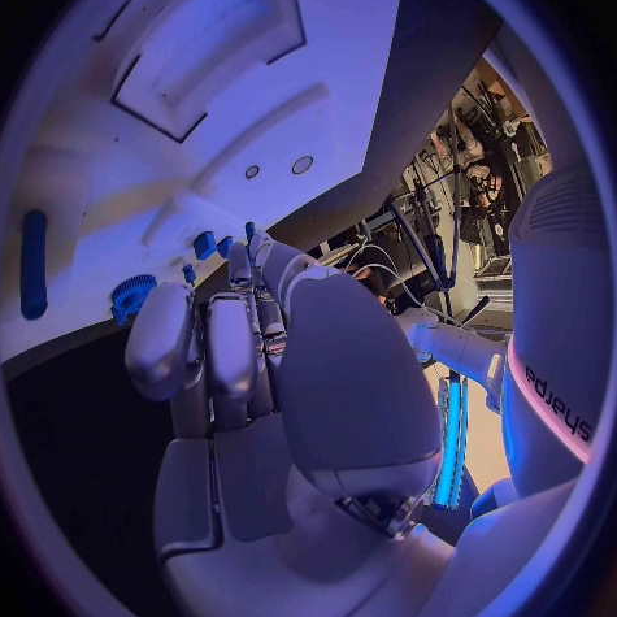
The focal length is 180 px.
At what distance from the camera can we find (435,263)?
23.92 inches

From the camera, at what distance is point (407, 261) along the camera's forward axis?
54.60 inches

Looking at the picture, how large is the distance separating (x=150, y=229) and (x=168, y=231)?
1.8 centimetres

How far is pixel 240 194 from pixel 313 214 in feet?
0.67

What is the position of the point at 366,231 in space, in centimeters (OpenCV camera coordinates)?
(45.0, -46.9, 125.6)

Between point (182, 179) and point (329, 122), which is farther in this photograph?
point (329, 122)

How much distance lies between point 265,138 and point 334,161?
0.350 ft

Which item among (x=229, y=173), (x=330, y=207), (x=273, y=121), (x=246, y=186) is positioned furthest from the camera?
(x=330, y=207)

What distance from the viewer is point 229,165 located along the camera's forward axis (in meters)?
0.10

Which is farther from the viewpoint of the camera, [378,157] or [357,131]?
[378,157]

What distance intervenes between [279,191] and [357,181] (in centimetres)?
16.1

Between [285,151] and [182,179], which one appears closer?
[182,179]

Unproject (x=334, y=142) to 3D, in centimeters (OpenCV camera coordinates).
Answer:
(2.6, -13.0, 14.1)

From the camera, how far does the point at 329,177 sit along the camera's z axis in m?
0.20

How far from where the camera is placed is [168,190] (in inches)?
3.48

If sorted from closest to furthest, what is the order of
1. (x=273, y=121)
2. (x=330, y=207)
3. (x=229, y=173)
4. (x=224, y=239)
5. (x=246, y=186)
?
(x=273, y=121) → (x=229, y=173) → (x=246, y=186) → (x=224, y=239) → (x=330, y=207)

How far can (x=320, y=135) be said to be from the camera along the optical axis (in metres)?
0.12

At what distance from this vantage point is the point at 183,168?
8.3cm

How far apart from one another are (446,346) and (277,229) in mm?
444

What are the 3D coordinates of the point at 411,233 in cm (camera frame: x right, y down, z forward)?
(37.7, -22.0, 55.8)

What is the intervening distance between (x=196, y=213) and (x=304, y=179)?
118 mm

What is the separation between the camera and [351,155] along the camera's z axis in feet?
0.58

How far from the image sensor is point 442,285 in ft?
1.93
